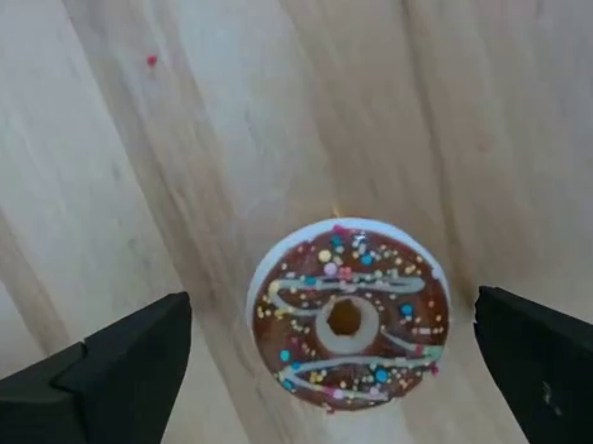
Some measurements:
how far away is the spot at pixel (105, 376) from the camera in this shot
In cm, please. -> 6.5 cm.
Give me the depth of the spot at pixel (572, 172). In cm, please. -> About 9.8 cm from the camera.
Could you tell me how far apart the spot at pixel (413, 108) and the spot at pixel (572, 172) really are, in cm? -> Roughly 4.2 cm.
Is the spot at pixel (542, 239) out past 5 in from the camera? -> no
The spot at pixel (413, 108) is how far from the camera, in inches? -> It's about 3.7 in away.
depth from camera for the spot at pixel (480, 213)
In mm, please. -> About 101 mm from the camera.
